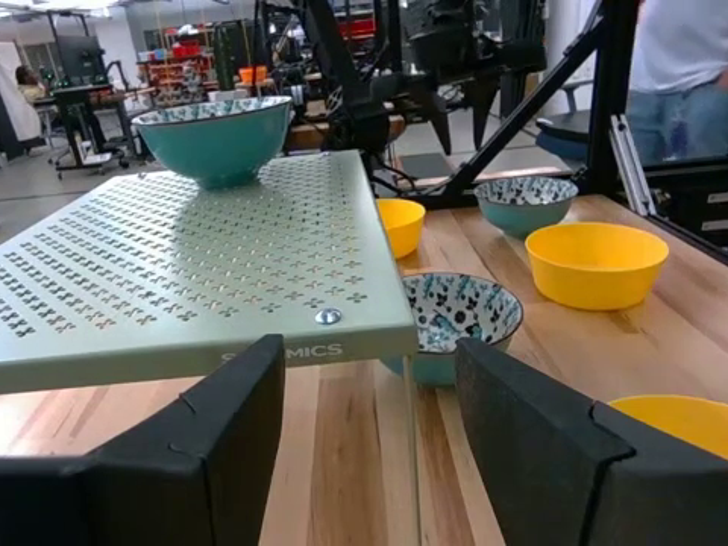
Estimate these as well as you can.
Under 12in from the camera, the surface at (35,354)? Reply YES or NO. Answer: YES
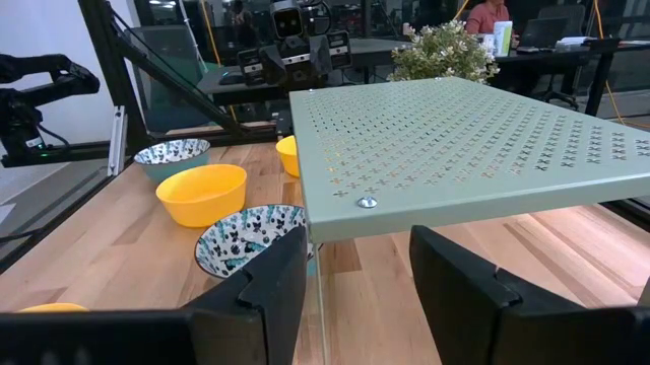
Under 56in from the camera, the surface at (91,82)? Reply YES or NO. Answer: YES
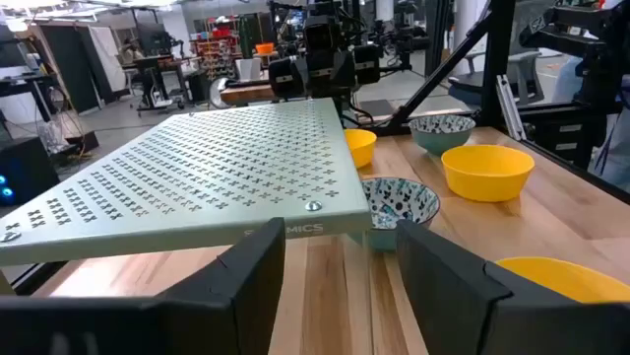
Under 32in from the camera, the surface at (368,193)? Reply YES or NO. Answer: YES
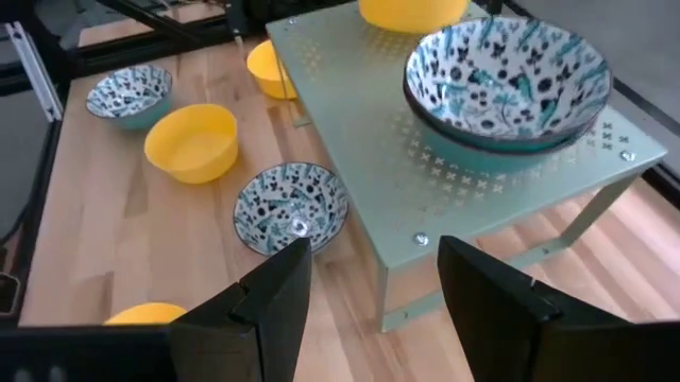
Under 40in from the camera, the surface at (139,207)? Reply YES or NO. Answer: YES
